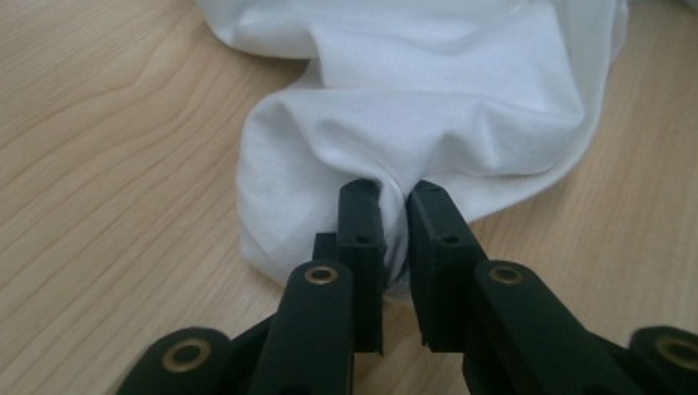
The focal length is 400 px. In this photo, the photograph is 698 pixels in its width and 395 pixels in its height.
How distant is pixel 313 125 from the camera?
0.317 ft

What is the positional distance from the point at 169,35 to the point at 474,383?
163 millimetres

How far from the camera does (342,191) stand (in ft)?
0.312

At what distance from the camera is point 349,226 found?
0.270 ft

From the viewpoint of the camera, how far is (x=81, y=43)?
0.156 meters

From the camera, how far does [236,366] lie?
0.204 feet

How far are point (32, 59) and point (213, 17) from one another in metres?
0.071

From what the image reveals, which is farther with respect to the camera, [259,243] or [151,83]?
[151,83]

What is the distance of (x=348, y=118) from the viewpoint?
0.316ft

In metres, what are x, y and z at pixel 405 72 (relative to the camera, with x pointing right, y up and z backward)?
(0.017, 0.037, -0.118)

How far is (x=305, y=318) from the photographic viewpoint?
0.062 meters

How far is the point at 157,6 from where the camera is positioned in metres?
0.168

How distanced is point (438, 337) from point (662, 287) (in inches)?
3.37

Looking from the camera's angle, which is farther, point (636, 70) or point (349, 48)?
point (636, 70)

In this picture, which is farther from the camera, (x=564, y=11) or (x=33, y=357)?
(x=564, y=11)

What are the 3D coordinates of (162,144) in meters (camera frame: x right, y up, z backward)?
(-0.063, 0.018, -0.135)

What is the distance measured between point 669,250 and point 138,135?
7.00 inches

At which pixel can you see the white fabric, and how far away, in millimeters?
(392,153), 96 millimeters
